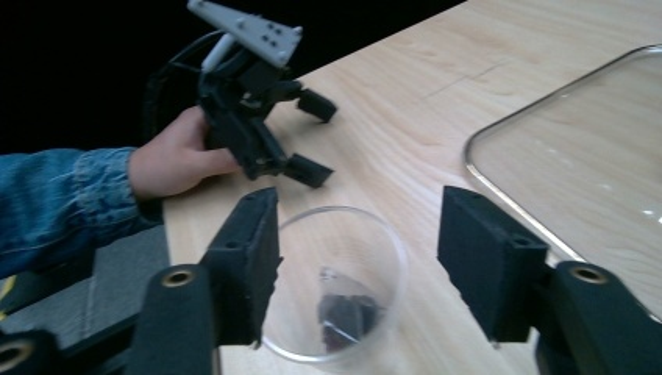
- Can you tell how much farther the camera is from the spot at 174,214 than from the spot at 639,247? Use mm.
- 111 mm more distance.
- What's the depth of the spot at 152,116 in this frame? Use mm.
- The spot at 152,116 sits about 327 mm away.
- How far into the scene is the spot at 428,136, counting from the camera? Use mm.
- I'd estimate 316 mm.
- I'd like the distance from the camera to the spot at 651,235. Use mm.
- I'd estimate 211 mm.
- What distance is the spot at 531,139 from the camera at? Use mm.
- 285 mm or so.
